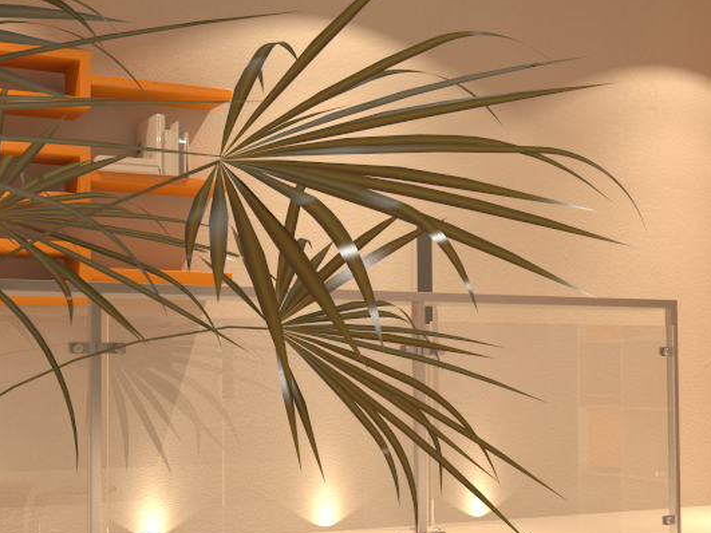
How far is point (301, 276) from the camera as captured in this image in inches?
62.8

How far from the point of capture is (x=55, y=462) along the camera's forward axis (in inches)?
117

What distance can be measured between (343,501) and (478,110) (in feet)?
8.49

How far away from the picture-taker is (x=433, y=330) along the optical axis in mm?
3565

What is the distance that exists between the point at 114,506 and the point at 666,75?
4.02m

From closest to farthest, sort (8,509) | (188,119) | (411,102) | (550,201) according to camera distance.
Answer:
(550,201) → (8,509) → (188,119) → (411,102)

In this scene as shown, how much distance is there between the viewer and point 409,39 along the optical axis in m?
5.33

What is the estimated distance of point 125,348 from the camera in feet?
10.1

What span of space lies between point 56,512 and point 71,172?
0.87 meters

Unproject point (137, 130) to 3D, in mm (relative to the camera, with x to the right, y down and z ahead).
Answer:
(-856, -532, 4646)

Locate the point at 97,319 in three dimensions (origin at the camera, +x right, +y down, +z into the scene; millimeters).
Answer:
(-679, 138, 3083)

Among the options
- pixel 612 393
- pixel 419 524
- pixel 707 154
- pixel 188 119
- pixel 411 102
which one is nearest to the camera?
pixel 419 524

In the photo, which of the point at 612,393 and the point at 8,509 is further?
the point at 612,393

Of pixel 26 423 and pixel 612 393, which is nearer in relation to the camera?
pixel 26 423

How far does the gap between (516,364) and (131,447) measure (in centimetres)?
126

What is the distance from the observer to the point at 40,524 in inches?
116

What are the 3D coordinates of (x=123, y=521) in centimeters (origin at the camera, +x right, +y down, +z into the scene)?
(-61, 67, 305)

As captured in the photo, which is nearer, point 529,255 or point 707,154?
point 529,255

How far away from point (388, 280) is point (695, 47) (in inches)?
85.6

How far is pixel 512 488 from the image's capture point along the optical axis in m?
3.66

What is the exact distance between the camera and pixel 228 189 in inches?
71.6

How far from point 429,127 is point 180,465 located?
2.61 m

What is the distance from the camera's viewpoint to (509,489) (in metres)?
3.65
